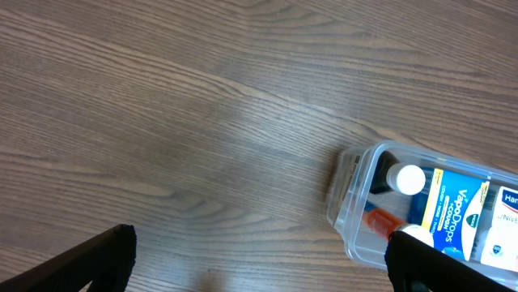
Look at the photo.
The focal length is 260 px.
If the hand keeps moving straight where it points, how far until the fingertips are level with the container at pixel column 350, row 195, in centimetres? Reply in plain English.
For the fingertips to be even with the container at pixel column 350, row 195, the arm must advance 16.0cm.
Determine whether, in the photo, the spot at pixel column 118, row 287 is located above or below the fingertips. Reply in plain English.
The spot at pixel column 118, row 287 appears below the fingertips in the photo.
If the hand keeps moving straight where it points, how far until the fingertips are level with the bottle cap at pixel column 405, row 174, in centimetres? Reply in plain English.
For the fingertips to be even with the bottle cap at pixel column 405, row 174, the arm must advance 14.6cm.
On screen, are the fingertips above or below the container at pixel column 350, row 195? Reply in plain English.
In the image, the fingertips are below the container at pixel column 350, row 195.
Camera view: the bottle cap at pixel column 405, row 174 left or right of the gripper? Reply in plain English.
To grasp the bottle cap at pixel column 405, row 174, the jaws have to slide right.
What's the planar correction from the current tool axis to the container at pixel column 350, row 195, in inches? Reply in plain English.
To center the container at pixel column 350, row 195 on the tool axis, the gripper moves 3.8in to the right and 3.9in down.
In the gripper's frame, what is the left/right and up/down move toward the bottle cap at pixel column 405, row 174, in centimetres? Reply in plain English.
The sideways and vertical offset from the gripper's axis to the bottle cap at pixel column 405, row 174 is 14.1cm to the right and 6.4cm down.
